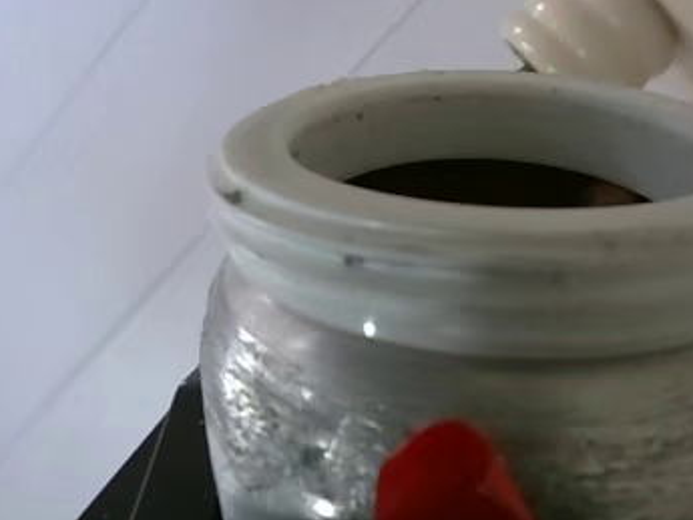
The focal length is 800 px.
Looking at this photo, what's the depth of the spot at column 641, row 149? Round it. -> approximately 7 cm
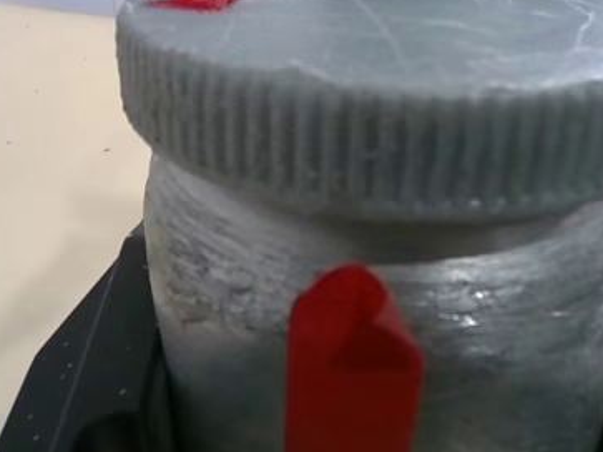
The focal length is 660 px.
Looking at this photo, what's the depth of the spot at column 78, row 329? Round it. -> approximately 7 cm
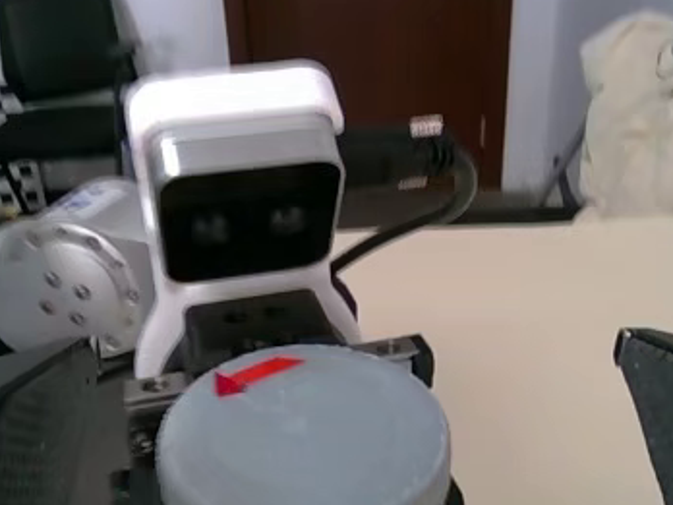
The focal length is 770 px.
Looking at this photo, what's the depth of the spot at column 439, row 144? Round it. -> approximately 21 cm
